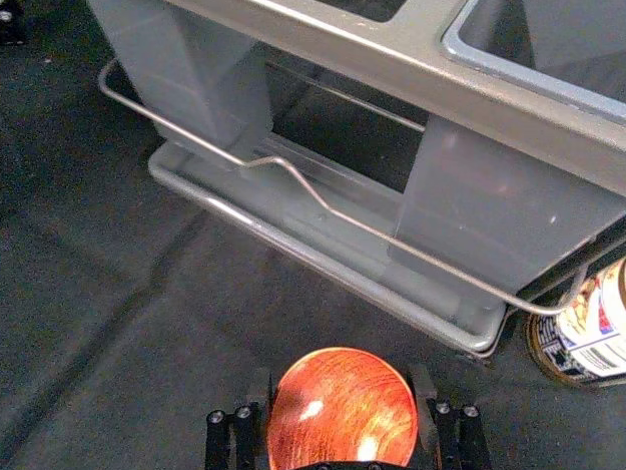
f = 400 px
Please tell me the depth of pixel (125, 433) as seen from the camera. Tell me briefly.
The depth of pixel (125, 433) is 0.207m.
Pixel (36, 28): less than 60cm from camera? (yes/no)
yes
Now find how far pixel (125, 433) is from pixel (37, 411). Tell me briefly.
The segment joining pixel (37, 411) and pixel (125, 433) has a length of 0.052m.
